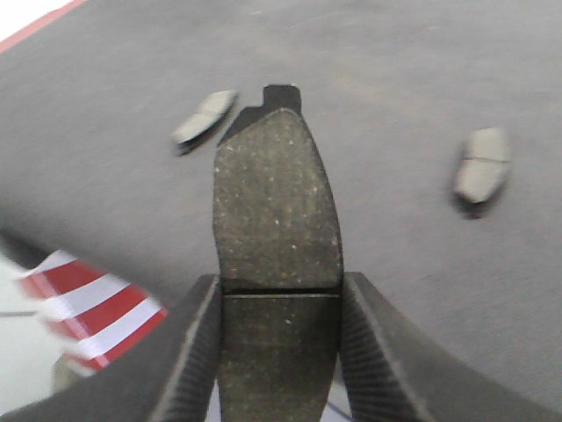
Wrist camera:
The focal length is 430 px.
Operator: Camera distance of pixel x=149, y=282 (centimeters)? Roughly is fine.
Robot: Somewhere near 40 cm.
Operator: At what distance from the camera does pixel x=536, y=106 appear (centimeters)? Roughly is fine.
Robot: Roughly 46 cm.
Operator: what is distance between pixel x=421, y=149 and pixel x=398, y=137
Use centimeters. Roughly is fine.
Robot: Straight line: 3 cm.
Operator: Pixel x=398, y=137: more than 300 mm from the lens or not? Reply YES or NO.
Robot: YES
